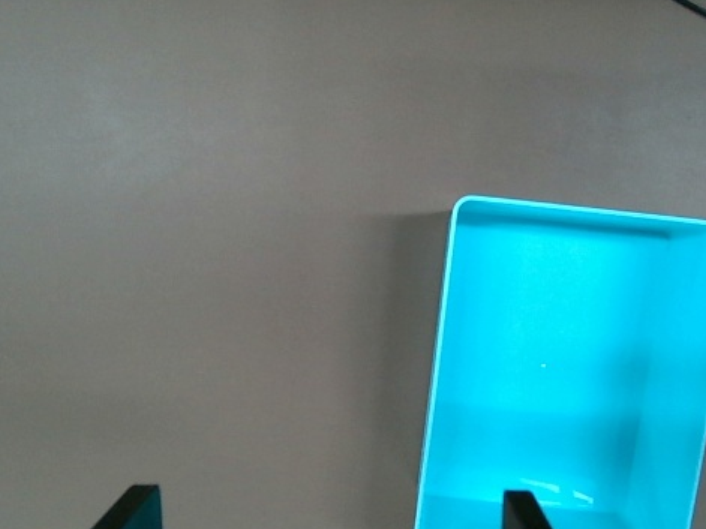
Between the point at (663, 225) and the point at (255, 277), the nearer to the camera turns out to be the point at (663, 225).
In the real scene, the point at (255, 277) and the point at (570, 36) are separated by 383 mm, point to point.
The camera is separated from the point at (140, 83) by 574 mm.
The point at (191, 258) is at a depth of 588 mm.
